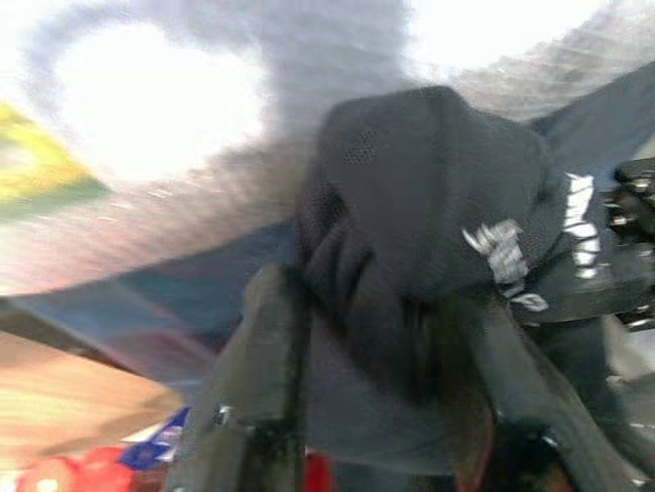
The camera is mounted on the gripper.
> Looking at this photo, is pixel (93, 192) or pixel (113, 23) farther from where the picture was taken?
Pixel (93, 192), it's more distant.
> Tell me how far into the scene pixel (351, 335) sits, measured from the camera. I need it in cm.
Around 9.1 centimeters.
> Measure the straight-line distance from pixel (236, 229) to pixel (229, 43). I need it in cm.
Roughly 11.1 centimeters in a straight line.
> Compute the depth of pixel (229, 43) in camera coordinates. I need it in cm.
Somewhere near 12.1 centimeters.
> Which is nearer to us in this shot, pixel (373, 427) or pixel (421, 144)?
Pixel (421, 144) is closest.
